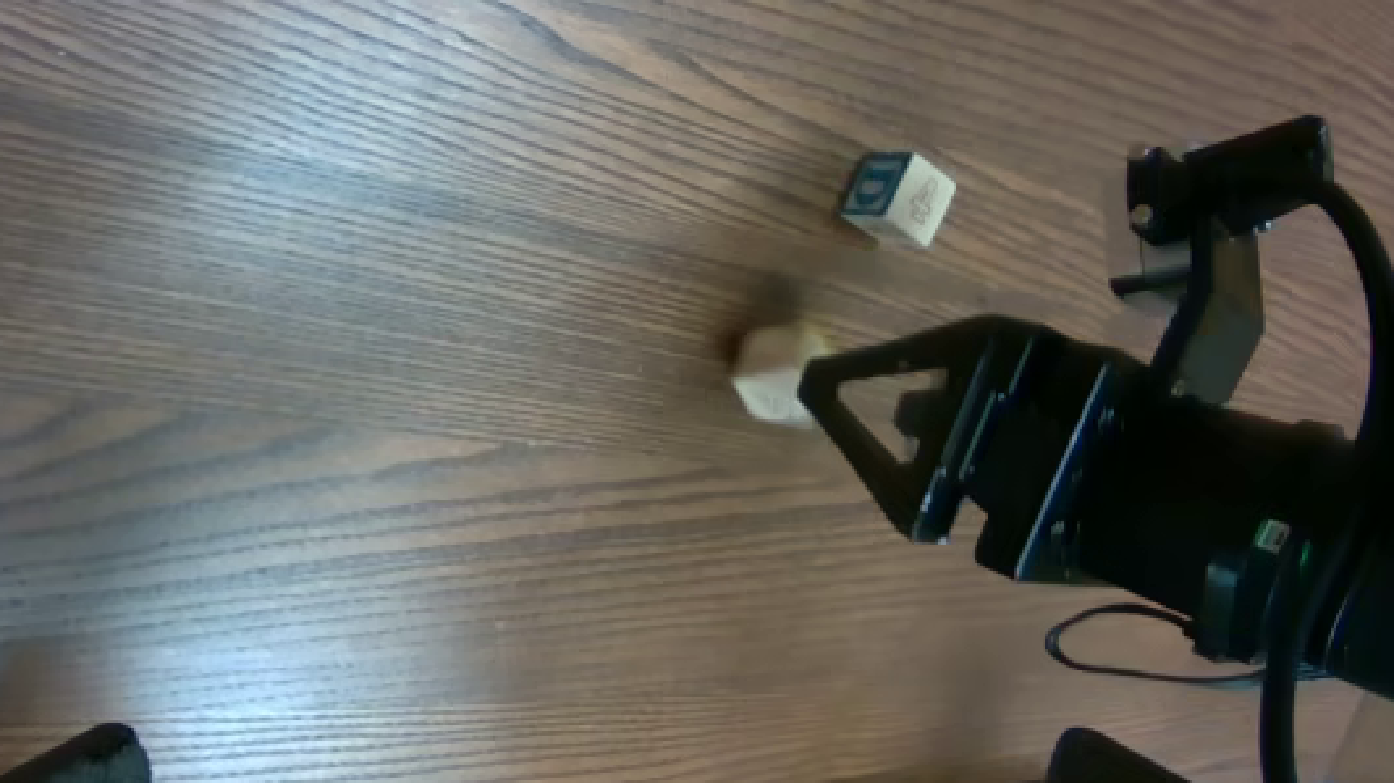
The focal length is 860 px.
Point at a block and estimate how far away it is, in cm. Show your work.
Location: (902, 192)
Edges: (854, 175), (941, 219)
Apparent size = √((941 - 854)² + (219 - 175)²) = 97 px
Physical size ≈ 4.2 cm
Depth = focal length · physical size / apparent size = 860 · 4.2 / 97 = 37.2 cm
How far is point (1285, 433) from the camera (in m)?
0.211
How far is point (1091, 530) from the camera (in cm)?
23.5
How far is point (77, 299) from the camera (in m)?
0.271
